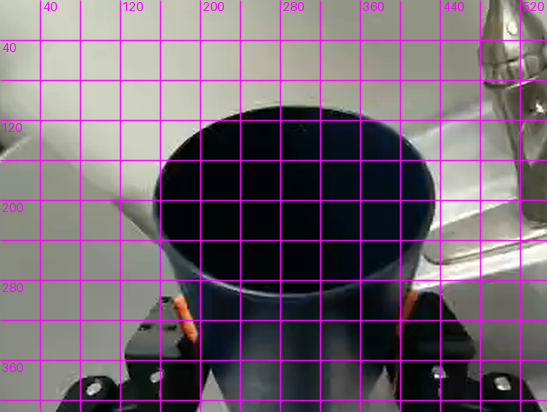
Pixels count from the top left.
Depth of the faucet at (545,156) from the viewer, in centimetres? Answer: ~27.8cm
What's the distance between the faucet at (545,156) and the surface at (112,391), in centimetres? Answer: ~32.2cm
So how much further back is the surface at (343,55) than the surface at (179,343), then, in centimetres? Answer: ~26.8cm
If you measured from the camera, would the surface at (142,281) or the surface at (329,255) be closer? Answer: the surface at (329,255)
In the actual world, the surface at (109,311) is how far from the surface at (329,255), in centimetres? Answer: ~38.7cm
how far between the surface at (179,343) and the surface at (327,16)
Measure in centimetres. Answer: ~35.7cm
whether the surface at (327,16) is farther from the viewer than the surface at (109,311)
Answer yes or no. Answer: no
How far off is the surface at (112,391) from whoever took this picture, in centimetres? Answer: ~12.4cm
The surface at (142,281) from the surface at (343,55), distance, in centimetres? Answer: ~38.5cm
